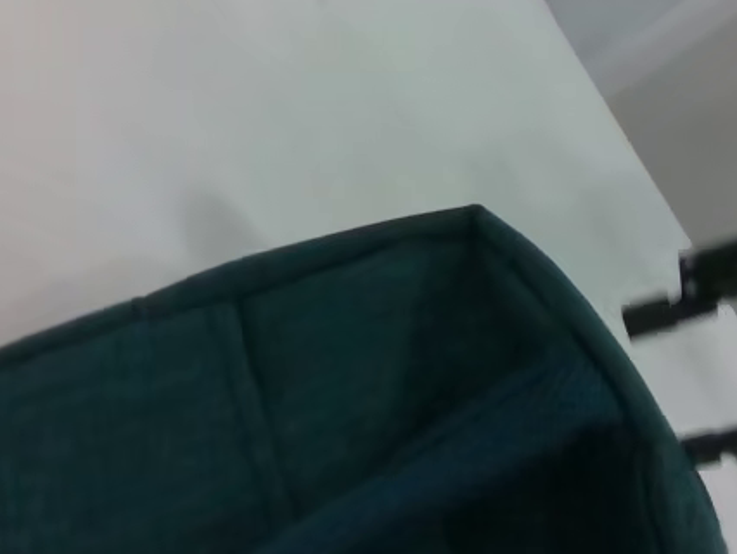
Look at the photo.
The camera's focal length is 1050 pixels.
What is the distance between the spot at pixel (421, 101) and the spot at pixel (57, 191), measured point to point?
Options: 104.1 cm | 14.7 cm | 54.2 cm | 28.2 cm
28.2 cm
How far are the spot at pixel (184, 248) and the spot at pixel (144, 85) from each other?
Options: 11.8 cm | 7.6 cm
7.6 cm
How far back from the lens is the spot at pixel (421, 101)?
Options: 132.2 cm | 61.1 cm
61.1 cm
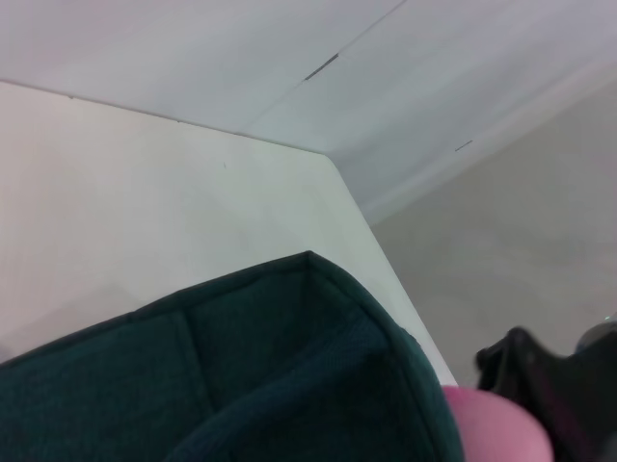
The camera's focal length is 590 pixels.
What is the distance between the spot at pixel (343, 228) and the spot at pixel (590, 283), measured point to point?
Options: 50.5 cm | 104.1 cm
104.1 cm
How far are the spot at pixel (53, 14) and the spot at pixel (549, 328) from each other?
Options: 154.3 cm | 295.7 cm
154.3 cm
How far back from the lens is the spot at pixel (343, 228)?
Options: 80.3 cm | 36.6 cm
80.3 cm
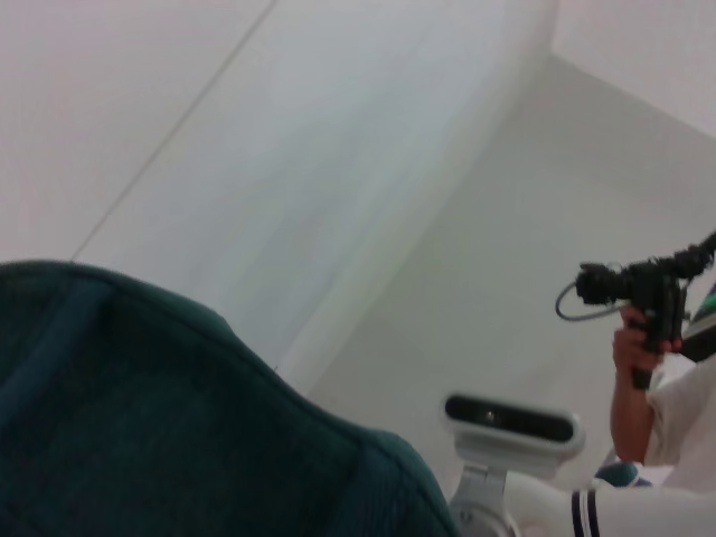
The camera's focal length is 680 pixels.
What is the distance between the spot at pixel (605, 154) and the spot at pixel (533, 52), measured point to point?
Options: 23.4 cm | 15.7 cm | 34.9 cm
34.9 cm
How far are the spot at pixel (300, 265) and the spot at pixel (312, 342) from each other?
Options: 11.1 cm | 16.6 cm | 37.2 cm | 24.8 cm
37.2 cm
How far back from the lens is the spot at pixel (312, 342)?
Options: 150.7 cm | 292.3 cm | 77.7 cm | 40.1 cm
150.7 cm
